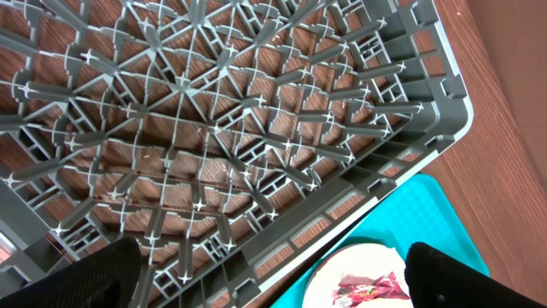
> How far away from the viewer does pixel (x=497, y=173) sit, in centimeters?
50.5cm
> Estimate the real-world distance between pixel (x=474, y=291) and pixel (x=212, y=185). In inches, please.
12.2in
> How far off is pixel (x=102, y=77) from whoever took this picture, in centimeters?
29.7cm
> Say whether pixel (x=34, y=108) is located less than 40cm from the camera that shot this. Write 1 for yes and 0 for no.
1
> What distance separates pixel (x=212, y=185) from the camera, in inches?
13.7in
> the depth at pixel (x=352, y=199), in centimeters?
35.1cm
